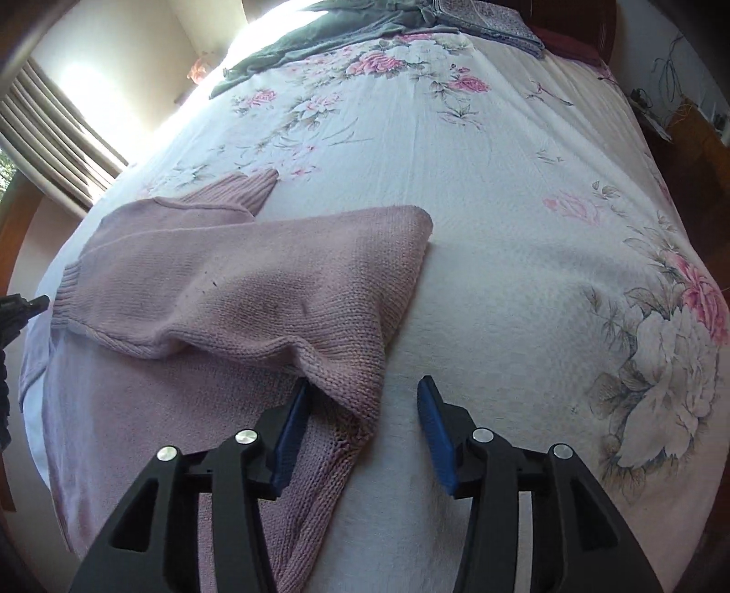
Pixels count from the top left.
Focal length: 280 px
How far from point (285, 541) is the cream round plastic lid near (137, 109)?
I don't see a cream round plastic lid.
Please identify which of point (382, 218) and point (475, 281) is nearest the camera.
Point (475, 281), I think.
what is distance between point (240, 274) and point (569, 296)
That's roughly 193 mm.
